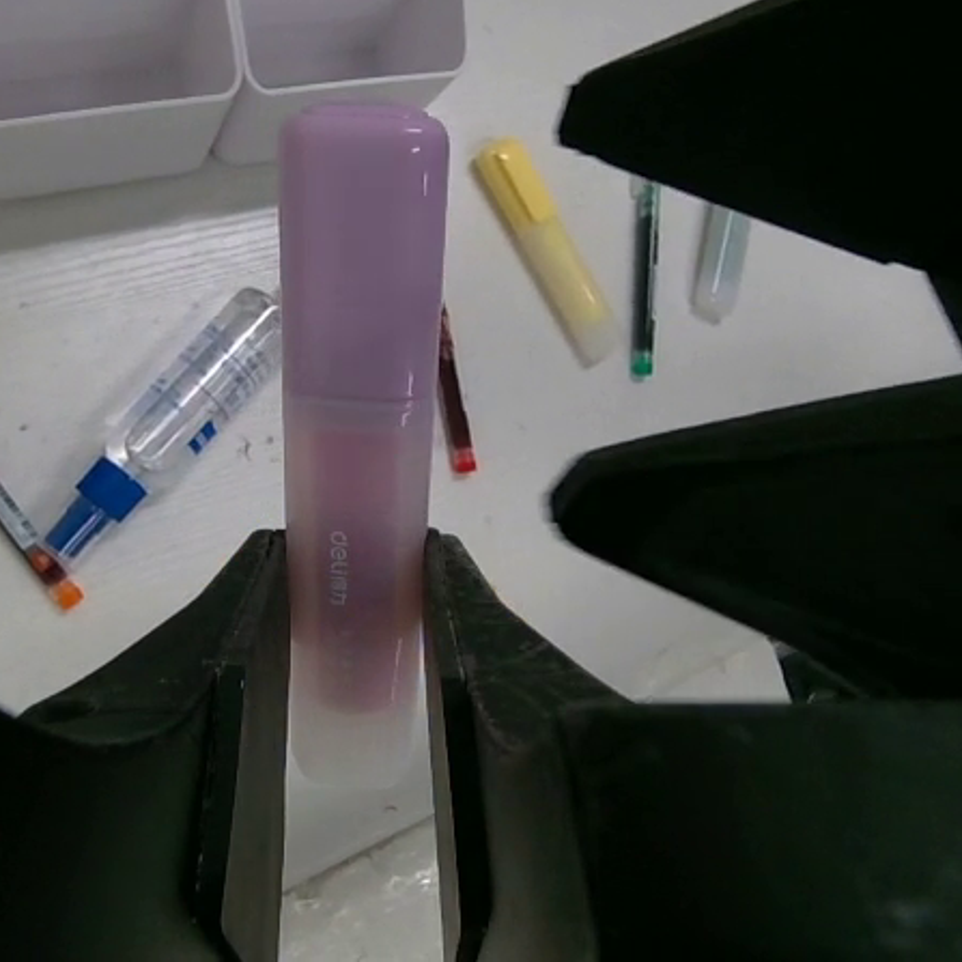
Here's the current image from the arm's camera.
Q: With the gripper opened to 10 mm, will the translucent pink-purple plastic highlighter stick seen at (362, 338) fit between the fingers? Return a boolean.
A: false
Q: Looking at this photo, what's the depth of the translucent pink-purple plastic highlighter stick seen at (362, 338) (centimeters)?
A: approximately 11.9 cm
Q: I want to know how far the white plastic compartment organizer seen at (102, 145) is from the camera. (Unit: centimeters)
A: approximately 30.4 cm
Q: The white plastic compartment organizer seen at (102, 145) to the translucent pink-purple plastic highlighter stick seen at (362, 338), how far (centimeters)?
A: approximately 23.3 cm
